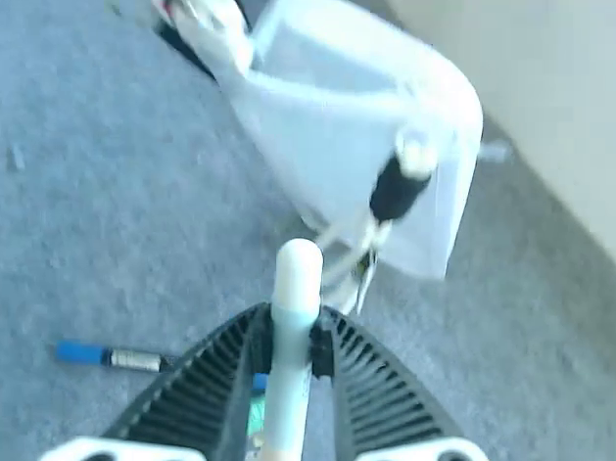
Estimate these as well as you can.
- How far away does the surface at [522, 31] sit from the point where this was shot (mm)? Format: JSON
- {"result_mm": 439}
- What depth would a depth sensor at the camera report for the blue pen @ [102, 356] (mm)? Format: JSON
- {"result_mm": 269}
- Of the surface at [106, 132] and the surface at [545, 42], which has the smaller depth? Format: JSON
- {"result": "surface at [106, 132]"}
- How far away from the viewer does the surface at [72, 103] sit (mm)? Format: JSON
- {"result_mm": 366}
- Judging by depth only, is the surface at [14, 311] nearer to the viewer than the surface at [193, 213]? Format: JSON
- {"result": true}
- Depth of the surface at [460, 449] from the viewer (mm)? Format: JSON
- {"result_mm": 75}
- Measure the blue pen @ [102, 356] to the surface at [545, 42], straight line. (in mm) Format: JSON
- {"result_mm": 462}
